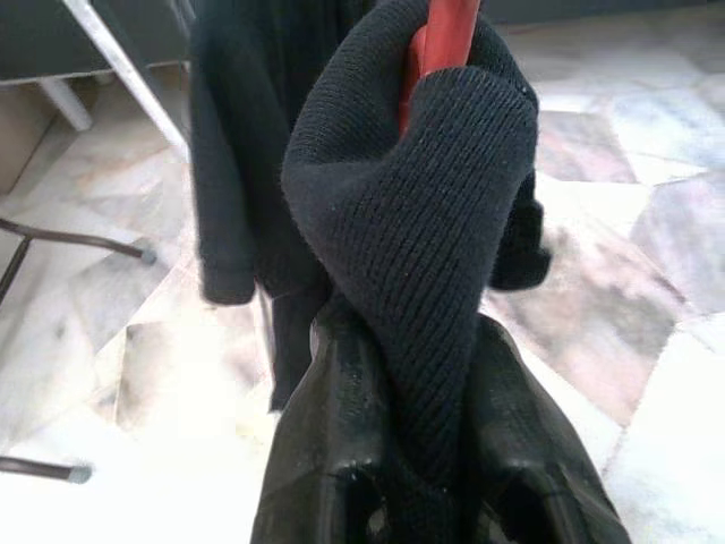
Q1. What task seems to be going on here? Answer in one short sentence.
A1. The gripper seems to be handling a piece of clothing that is hanging up.

Q2. If I'm looking through this camera, how far away is the black garment near (419, 226)?
A2. Roughly 61 millimeters.

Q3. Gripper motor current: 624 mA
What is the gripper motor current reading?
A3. 624 mA

Q4. What's the distance between point (16, 368) and point (529, 160)?
A4. Roughly 1131 millimeters.

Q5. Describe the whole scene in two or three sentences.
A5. A dark ribbed knit fabric hangs between the gripper's fingers, with a red object against its top. More dark clothing hangs behind it. Below is a pale floor of irregular stone-like pieces, with some thin metal legs at the left.

Q6. What depth does the camera see point (529, 160) at?
A6. Roughly 72 millimeters.

Q7. depth of point (689, 270)
A7. Roughly 890 millimeters.

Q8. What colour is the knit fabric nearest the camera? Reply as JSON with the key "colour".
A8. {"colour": "black"}

